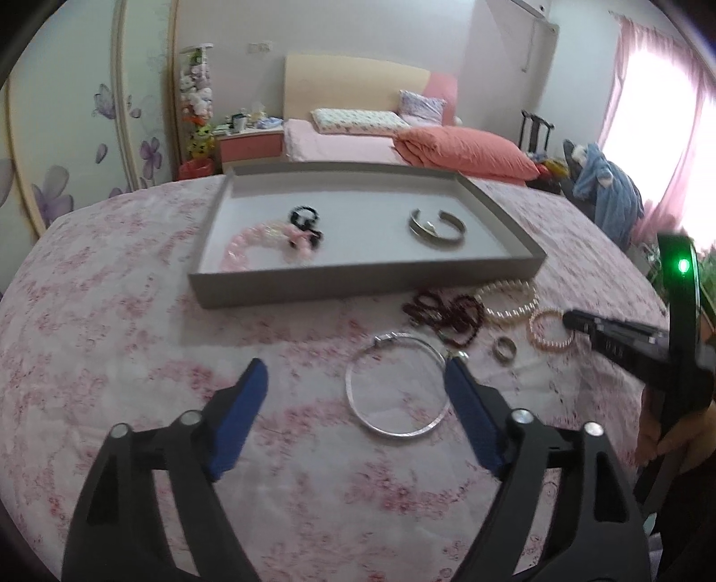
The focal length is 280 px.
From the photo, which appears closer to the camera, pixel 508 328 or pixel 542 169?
pixel 508 328

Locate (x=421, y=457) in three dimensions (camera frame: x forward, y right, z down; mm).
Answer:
(132, 36, 93)

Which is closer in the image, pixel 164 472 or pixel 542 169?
pixel 164 472

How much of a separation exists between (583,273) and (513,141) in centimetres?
308.5

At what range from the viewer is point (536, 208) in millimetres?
430

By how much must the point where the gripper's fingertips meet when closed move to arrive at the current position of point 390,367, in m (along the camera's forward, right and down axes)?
(0.042, 0.022, 0.014)

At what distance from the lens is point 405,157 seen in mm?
1381

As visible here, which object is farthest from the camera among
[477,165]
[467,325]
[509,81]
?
[509,81]

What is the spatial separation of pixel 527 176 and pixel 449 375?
1.58m

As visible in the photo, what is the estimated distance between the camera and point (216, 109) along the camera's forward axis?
61.53 inches

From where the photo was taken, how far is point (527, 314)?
219 mm

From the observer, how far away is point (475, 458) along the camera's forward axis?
131mm

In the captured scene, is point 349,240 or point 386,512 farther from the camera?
point 349,240

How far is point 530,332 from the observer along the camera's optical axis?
207 millimetres

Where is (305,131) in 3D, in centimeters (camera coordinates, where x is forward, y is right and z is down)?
(157.4, -34.1, -106.1)

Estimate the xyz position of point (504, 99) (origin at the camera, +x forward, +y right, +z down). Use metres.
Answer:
(2.030, 1.532, -2.010)

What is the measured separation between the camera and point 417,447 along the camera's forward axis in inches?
5.36

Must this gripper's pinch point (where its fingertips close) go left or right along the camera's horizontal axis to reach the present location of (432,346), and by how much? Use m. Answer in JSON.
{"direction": "right", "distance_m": 0.053}

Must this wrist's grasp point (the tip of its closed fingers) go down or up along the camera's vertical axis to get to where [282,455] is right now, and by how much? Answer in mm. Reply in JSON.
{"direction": "down", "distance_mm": 53}

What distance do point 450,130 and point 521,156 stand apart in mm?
416

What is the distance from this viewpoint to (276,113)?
5.780ft

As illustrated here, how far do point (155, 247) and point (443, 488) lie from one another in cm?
32.0

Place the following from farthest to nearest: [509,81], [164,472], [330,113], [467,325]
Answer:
[509,81] > [330,113] > [467,325] > [164,472]

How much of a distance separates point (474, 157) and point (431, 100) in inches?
47.63

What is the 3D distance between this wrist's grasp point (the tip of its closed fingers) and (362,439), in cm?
4.8

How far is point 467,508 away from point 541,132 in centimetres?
314.4

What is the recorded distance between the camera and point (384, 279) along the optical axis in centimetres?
20.3
